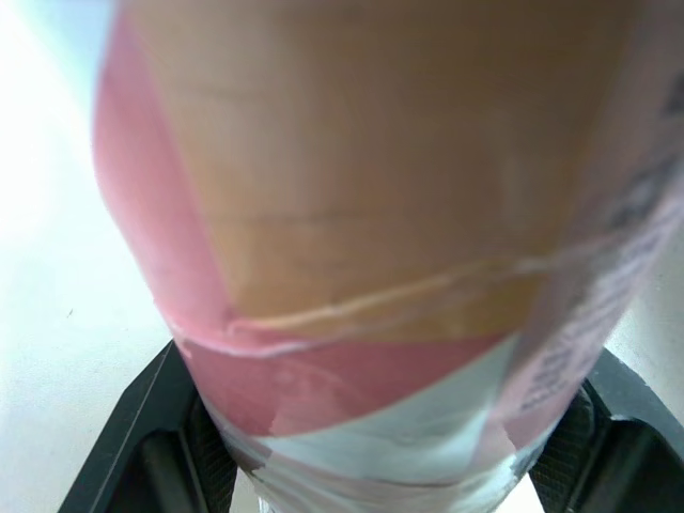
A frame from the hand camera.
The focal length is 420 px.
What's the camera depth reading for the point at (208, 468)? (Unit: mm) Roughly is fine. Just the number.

68

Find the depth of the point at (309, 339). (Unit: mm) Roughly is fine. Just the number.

55

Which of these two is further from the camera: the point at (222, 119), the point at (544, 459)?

point at (544, 459)

